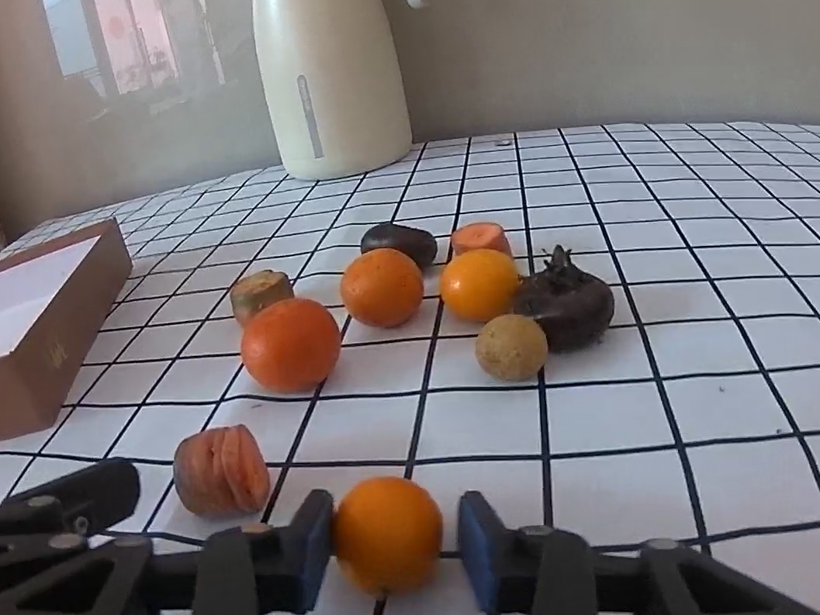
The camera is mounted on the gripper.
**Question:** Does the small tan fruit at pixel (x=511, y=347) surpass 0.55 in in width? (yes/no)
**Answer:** yes

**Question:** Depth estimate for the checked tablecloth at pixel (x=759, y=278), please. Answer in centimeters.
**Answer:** about 25.3 cm

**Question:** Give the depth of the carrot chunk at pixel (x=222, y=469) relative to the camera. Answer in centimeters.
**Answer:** about 17.8 cm

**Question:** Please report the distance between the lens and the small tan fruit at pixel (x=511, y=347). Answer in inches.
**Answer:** about 8.4 in

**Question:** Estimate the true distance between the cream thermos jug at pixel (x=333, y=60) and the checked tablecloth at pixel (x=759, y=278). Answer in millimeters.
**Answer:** about 383 mm

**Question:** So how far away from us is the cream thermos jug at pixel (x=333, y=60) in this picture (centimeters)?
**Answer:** about 45.1 cm

